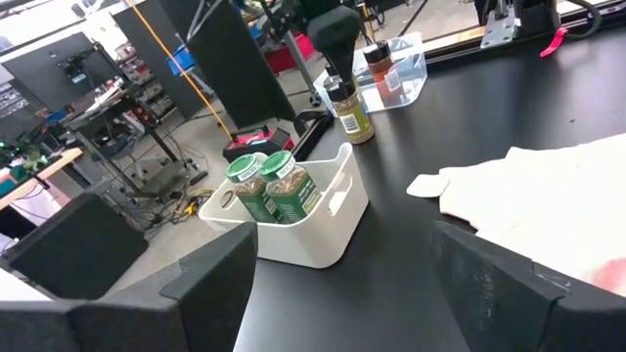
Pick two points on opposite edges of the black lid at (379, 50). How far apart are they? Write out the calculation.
Real size ≈ 4.3 cm
Edge pixels: (365, 57), (388, 46)
Apparent size = sqrt((388 - 365)^2 + (57 - 46)^2) = 25 px
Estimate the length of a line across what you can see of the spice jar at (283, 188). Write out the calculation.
Real size ≈ 5.1 cm
Edge pixels: (271, 197), (307, 174)
Apparent size = sqrt((307 - 271)^2 + (197 - 174)^2) = 43 px
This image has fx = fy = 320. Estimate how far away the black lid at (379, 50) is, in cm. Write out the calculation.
Depth = focal length * real size / apparent size = 320 * 4.3 / 25 = 55.0 cm
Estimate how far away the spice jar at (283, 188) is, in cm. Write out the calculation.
Depth = focal length * real size / apparent size = 320 * 5.1 / 43 = 38.0 cm
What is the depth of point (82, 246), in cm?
212.0
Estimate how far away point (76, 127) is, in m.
2.737
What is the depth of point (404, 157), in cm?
45.3
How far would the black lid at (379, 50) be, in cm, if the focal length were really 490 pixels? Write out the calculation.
Depth = focal length * real size / apparent size = 490 * 4.3 / 25 = 84.3 cm
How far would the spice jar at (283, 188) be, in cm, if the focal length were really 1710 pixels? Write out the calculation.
Depth = focal length * real size / apparent size = 1710 * 5.1 / 43 = 202.8 cm
